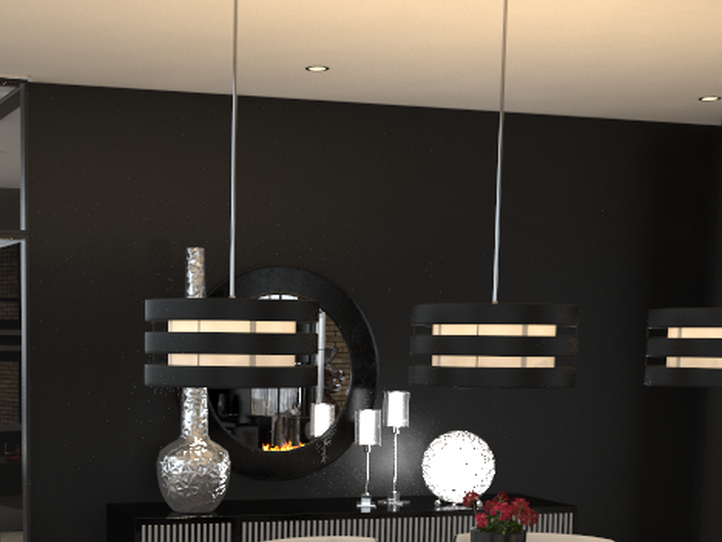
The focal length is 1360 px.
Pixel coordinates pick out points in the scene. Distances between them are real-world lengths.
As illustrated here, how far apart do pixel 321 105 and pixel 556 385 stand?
2.97 m

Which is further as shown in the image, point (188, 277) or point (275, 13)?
point (188, 277)

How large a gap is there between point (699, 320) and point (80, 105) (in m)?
3.16

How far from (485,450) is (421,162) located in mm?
1516

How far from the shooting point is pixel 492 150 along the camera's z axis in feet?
24.0

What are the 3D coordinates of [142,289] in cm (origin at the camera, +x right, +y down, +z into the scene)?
(-105, 8, 657)

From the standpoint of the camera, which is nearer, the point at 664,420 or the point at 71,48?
the point at 71,48

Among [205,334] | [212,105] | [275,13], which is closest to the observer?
[205,334]

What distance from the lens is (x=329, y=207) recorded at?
696cm

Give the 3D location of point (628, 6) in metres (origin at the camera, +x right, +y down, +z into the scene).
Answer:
(0.93, -0.90, 5.19)

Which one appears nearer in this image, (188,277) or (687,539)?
(188,277)

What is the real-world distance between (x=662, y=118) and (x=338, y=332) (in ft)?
6.90

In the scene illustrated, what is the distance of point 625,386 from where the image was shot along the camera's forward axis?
24.9 feet

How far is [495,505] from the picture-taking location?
4.46 m

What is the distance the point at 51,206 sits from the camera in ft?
21.1

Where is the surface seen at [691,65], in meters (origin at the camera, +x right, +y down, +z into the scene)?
(1.39, -0.84, 6.25)

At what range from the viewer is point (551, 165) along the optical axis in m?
7.46

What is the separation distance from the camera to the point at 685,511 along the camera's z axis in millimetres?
7726

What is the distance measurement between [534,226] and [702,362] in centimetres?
272

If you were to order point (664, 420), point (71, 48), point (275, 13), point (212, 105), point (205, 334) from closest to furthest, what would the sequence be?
1. point (205, 334)
2. point (275, 13)
3. point (71, 48)
4. point (212, 105)
5. point (664, 420)

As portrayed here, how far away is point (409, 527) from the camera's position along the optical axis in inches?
252

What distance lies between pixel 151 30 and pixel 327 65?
3.20 ft

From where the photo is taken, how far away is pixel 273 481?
676cm
